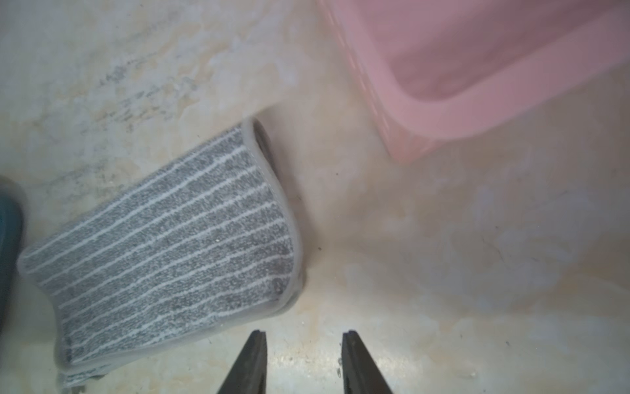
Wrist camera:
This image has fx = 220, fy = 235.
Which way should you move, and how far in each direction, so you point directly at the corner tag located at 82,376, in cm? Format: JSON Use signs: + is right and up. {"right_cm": -20.1, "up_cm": -12.4}
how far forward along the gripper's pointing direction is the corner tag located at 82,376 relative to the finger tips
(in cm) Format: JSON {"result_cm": 4.4}
